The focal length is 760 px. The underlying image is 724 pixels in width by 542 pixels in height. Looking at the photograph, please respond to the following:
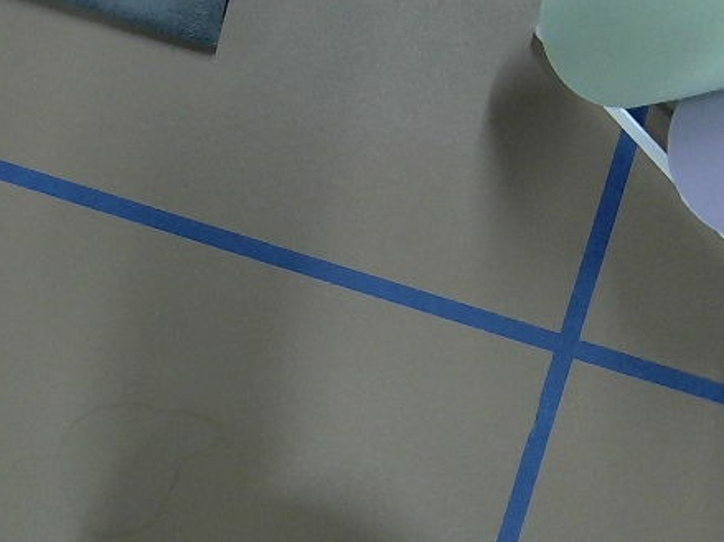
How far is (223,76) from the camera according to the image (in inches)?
15.14

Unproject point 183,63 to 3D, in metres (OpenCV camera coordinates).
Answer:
(-0.092, -0.107, 0.384)

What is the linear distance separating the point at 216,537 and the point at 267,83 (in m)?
0.23

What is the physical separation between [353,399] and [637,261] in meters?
0.16

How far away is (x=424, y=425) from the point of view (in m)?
0.39

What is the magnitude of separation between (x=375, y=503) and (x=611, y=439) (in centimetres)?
12.1

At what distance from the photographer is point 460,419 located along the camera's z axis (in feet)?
1.28

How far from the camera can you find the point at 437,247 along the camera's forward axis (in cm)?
39.0

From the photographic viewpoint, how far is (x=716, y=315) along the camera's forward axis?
39.6cm

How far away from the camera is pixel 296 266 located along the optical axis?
38.7 centimetres

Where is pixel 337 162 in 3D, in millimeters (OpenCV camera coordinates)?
(-13, -56, 388)

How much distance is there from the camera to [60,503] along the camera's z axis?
0.38m

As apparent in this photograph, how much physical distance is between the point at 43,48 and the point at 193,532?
26.0cm

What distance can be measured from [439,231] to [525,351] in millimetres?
74

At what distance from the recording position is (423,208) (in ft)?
1.28

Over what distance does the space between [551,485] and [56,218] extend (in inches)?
11.17

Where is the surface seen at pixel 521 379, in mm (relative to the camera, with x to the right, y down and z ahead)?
(79, 54, 392)

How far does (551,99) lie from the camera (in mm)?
392
